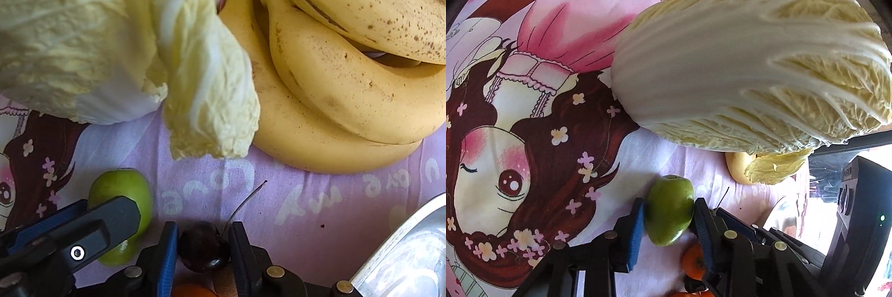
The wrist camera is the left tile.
[INFO] the dark cherry at (x=203, y=246) width, estimated: 2.5 cm.
[INFO] the dark cherry at (x=203, y=246) depth: 11.0 cm.
